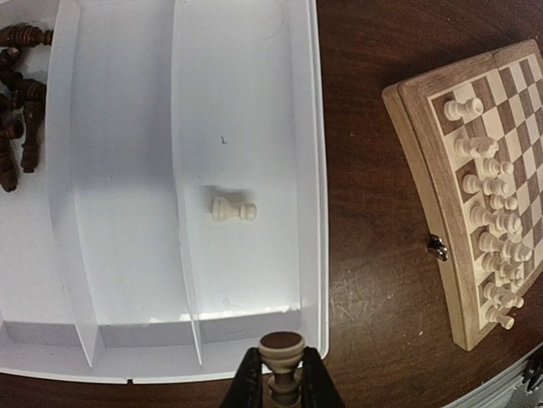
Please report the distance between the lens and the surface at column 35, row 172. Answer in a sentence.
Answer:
From where the picture was taken, the surface at column 35, row 172 is about 14.9 cm away.
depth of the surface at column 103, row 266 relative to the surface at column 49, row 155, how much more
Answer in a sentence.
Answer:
In this image, the surface at column 103, row 266 is behind the surface at column 49, row 155 by roughly 4.2 cm.
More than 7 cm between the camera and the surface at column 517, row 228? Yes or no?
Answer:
Yes
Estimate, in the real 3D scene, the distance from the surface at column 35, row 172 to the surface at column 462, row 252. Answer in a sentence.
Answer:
The surface at column 35, row 172 and the surface at column 462, row 252 sit about 34.9 cm from each other.
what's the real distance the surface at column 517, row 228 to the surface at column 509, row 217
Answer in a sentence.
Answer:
The Euclidean distance from the surface at column 517, row 228 to the surface at column 509, row 217 measures 1.1 cm.
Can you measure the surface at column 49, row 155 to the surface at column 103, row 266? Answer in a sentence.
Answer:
Measured in 3D, the distance from the surface at column 49, row 155 to the surface at column 103, row 266 is 8.3 cm.
